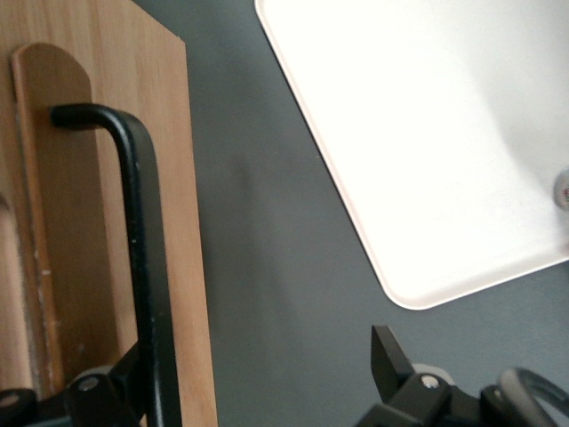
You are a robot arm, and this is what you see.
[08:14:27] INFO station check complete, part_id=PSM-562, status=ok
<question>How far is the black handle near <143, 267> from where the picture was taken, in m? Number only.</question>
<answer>0.113</answer>
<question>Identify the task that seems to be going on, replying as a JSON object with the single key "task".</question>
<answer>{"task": "reaching for or pulling the black handle by the wooden panel"}</answer>
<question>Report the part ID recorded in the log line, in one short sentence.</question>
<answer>The part ID is PSM-562.</answer>
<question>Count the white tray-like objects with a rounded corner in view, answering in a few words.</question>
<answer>Just one</answer>
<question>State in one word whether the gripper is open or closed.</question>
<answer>Open</answer>
